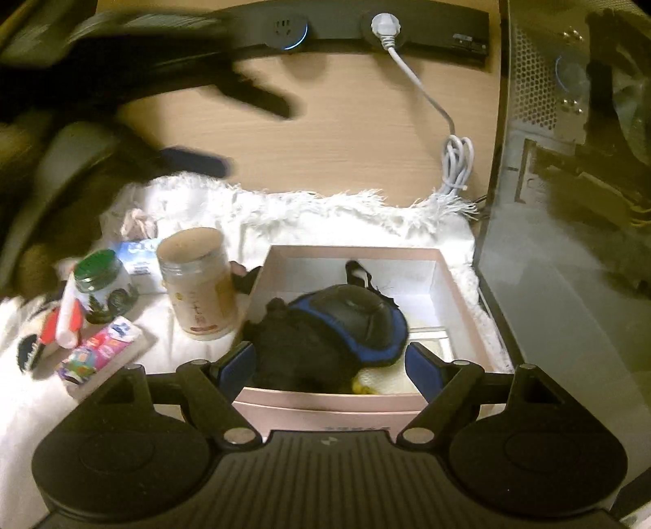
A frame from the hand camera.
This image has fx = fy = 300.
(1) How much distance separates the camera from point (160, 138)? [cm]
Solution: Around 40.2 cm.
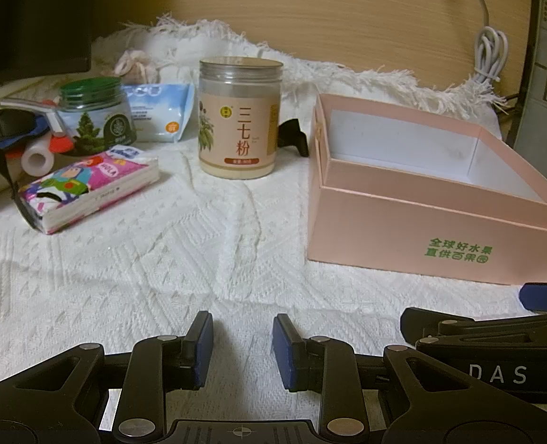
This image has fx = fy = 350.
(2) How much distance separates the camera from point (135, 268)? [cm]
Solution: Around 19.8 cm.
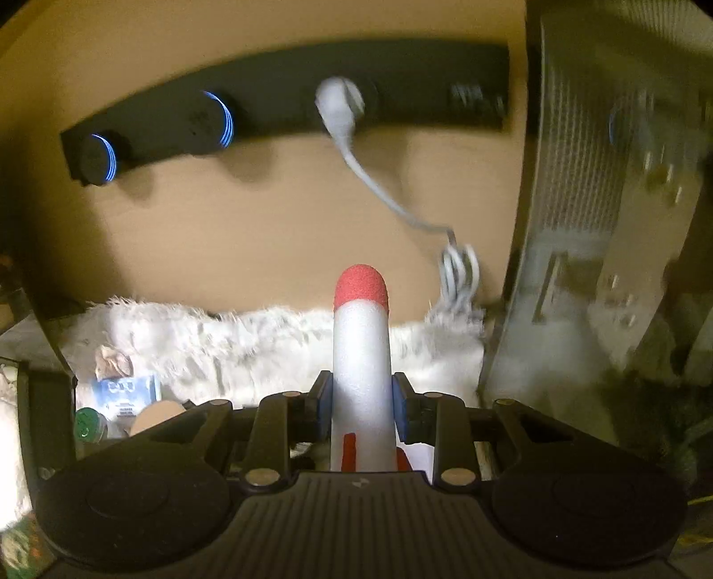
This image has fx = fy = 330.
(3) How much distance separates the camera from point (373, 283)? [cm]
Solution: Around 16.1 cm.
